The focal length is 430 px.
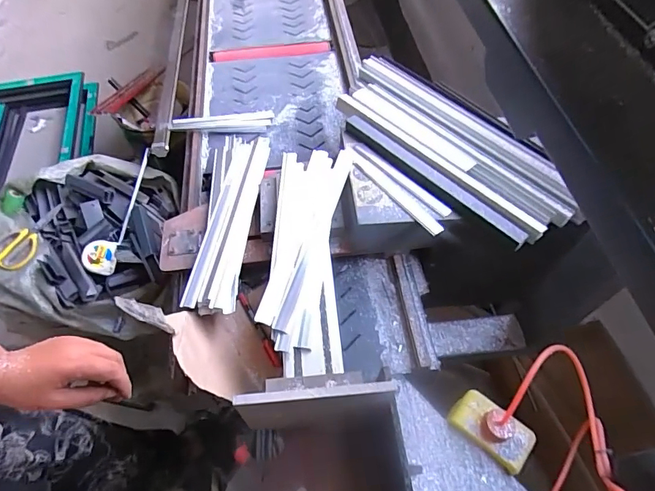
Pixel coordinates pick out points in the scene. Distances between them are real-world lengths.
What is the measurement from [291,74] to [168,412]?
1.014m

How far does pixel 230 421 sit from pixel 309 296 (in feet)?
2.455

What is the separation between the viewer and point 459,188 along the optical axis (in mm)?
678

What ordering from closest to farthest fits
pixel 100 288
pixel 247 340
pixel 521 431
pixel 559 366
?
pixel 521 431 < pixel 247 340 < pixel 100 288 < pixel 559 366

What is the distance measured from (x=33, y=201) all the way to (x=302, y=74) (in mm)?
686

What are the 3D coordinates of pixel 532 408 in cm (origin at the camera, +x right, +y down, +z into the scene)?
(46.5, 37.2, 100.4)

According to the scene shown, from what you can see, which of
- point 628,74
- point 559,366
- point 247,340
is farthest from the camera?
point 559,366

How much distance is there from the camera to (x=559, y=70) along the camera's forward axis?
0.267 metres

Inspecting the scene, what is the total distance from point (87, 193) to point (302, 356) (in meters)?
0.637

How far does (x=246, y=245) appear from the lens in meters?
0.715

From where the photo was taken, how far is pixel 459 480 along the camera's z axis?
0.556 m

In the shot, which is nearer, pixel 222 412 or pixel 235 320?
pixel 235 320

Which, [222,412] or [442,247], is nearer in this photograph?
[442,247]

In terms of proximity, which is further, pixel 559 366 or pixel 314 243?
pixel 559 366

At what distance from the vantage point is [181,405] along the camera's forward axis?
3.824 feet

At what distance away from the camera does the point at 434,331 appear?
27.87 inches

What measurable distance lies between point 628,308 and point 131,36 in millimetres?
2670

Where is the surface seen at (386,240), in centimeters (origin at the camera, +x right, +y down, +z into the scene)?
(9.3, -0.7, 69.2)

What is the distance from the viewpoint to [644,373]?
2.691ft

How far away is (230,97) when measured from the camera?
1010mm

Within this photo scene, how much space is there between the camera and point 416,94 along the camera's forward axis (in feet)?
2.604

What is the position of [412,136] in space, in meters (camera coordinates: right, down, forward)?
(0.144, -0.188, 0.747)

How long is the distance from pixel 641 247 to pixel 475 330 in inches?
21.17
